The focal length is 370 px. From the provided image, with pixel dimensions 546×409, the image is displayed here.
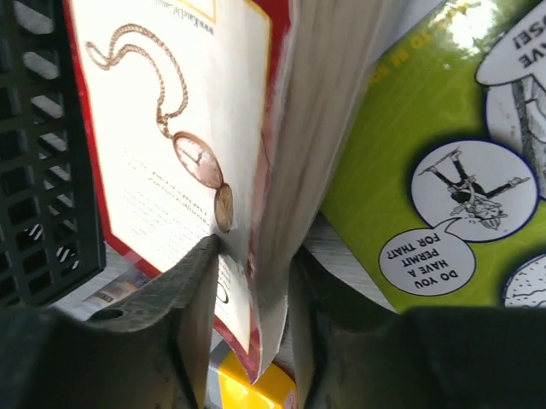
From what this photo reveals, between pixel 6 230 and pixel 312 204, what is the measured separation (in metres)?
0.167

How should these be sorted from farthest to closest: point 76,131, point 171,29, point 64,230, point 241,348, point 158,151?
point 64,230 → point 76,131 → point 241,348 → point 158,151 → point 171,29

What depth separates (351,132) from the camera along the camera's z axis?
10.0 cm

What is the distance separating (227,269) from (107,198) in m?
0.080

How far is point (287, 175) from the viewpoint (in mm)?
107

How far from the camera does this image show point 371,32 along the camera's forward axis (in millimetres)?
84

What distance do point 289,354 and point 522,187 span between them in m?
0.150

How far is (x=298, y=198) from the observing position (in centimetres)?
11.2

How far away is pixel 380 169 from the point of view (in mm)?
101

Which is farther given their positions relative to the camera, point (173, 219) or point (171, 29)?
point (173, 219)

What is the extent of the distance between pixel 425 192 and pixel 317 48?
1.79 inches

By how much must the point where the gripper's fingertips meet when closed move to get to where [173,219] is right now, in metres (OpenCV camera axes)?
(-0.033, -0.011, 0.006)

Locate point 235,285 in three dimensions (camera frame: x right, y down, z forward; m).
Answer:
(-0.015, 0.032, 0.146)

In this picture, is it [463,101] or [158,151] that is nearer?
[463,101]

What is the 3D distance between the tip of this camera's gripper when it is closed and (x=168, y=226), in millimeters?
39

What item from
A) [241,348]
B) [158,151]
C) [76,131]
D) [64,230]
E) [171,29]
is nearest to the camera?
[171,29]

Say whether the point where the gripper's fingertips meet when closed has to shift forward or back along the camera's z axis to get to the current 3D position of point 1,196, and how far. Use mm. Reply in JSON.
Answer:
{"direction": "forward", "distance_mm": 23}

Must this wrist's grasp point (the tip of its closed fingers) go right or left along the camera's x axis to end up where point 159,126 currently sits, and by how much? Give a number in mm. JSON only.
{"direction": "left", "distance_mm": 32}

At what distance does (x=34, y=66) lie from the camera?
156mm

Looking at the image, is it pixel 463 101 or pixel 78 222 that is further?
pixel 78 222

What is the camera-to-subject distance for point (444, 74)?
0.082m

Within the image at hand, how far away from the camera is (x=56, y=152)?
201 mm

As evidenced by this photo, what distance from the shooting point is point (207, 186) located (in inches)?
5.11

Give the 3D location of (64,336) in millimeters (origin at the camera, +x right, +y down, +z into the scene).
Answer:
(-23, 14, 39)

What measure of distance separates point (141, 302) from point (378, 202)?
6.8cm

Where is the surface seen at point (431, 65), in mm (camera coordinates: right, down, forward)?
(35, -31, 83)
